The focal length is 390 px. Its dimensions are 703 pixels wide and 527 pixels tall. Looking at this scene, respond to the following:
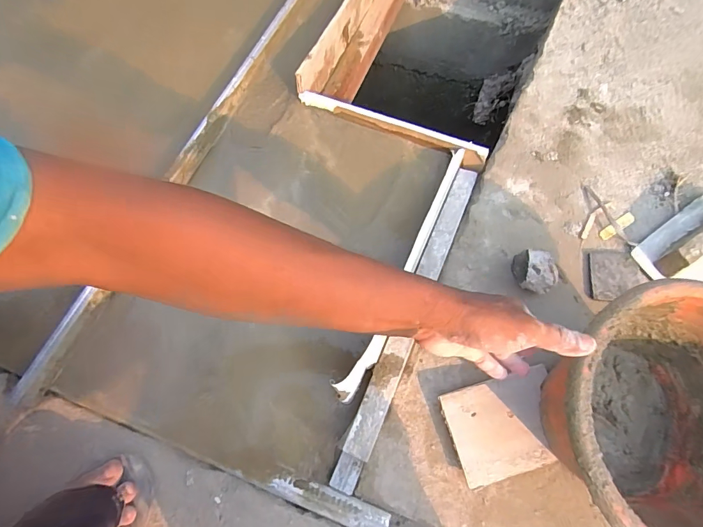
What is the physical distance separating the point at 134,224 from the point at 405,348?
355mm

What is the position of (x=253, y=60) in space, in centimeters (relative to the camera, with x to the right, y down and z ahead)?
(-16.0, -32.9, 63.8)

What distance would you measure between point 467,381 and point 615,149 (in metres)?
0.431

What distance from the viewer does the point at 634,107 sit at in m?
0.631

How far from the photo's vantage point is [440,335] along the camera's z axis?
295mm

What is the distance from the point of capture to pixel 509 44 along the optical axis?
0.899 metres

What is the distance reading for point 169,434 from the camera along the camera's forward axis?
1.553 feet

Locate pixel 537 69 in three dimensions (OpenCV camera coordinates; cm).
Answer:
(30.8, -32.1, 65.1)

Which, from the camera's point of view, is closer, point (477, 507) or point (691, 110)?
point (477, 507)

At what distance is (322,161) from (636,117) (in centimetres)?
50.3

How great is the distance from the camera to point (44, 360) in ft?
1.556

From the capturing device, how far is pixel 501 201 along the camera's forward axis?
576mm

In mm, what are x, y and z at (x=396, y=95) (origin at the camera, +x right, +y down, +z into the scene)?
(122, -460, 1075)

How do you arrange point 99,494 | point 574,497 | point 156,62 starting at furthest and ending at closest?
point 156,62, point 574,497, point 99,494

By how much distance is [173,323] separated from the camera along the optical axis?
1.659ft

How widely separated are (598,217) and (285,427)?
51.6 cm

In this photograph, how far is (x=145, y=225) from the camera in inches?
7.78

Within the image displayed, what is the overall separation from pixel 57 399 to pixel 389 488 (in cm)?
42.6

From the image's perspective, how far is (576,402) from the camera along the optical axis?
0.323 metres

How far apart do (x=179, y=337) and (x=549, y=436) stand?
46.7 cm

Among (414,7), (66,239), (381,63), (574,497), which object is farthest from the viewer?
(381,63)

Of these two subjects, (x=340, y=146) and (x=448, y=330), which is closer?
(x=448, y=330)

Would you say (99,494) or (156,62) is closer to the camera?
(99,494)
